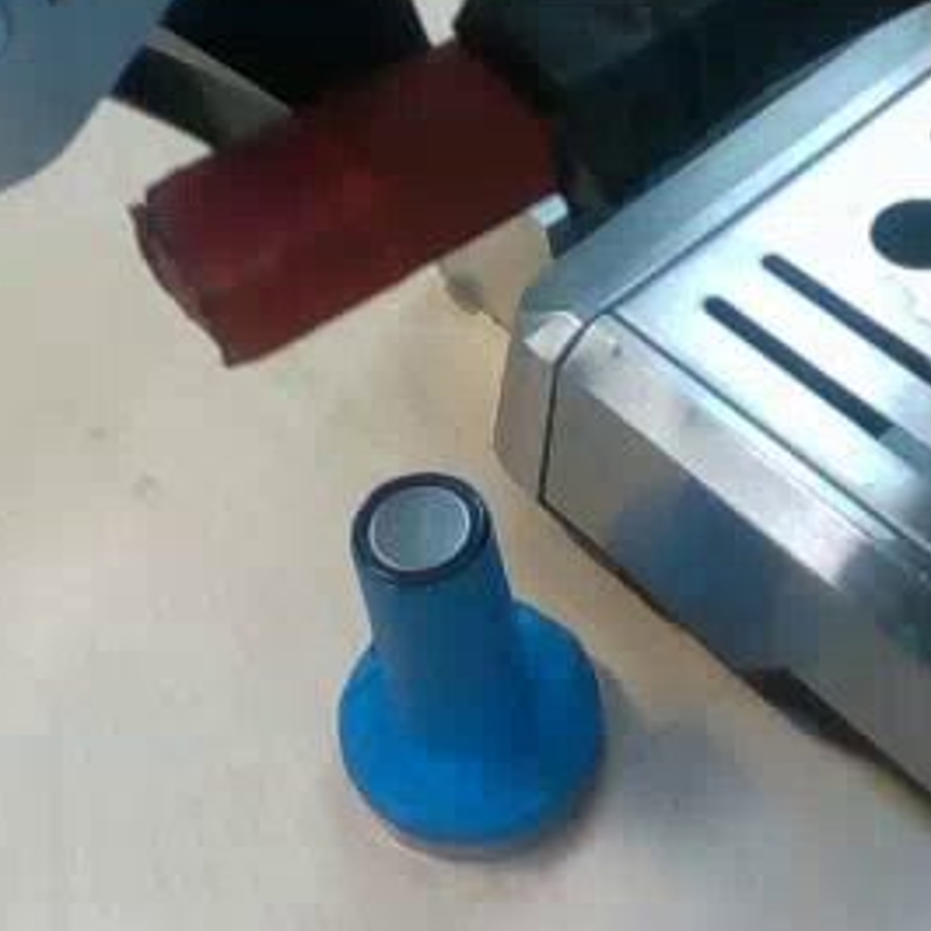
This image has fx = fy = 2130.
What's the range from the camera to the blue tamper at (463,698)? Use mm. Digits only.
382
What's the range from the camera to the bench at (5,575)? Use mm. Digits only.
465
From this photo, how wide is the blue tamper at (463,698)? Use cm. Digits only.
4.5
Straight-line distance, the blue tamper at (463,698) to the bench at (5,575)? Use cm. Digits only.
12.6
